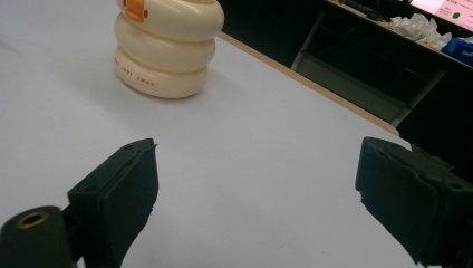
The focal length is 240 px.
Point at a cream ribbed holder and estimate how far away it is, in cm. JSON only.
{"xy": [166, 29], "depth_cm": 20.9}
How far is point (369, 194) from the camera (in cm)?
8.6
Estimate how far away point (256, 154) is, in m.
0.246
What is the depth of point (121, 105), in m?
0.232
